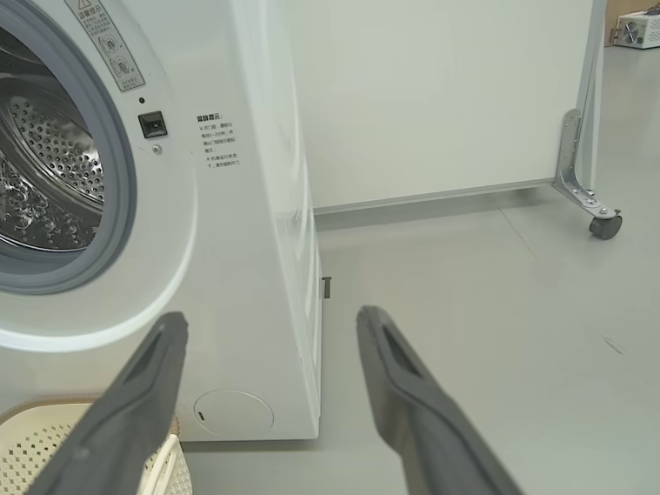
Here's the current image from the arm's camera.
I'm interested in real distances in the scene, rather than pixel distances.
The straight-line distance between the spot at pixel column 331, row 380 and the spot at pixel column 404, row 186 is 0.56 m.
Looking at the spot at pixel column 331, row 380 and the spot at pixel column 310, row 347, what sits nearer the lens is the spot at pixel column 310, row 347.
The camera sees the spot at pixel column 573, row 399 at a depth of 0.65 m.
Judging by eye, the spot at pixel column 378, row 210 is 1.24 m from the camera.
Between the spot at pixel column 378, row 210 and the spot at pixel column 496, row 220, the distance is 0.30 m.
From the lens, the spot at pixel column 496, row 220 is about 1.11 m away.
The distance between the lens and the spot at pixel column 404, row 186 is 1.09 m.
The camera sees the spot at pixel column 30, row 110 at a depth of 0.65 m.
